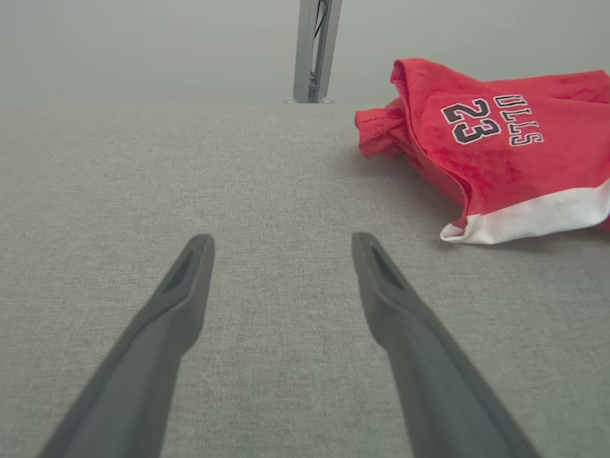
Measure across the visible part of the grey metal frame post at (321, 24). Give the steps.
Actual size ≈ 7.2 cm
Endpoints: (298, 22), (337, 27)
Size in pixels = √((337 - 298)² + (27 - 22)²) = 39 px
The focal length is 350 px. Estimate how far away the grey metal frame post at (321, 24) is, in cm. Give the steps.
Distance from the camera = focal length · actual size / size in pixels = 350 · 7.2 / 39 = 64.6 cm
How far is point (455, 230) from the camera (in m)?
0.23
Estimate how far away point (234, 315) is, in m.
0.19
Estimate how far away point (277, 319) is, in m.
0.19
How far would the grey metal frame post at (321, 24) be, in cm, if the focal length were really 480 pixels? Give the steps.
Distance from the camera = focal length · actual size / size in pixels = 480 · 7.2 / 39 = 88.6 cm
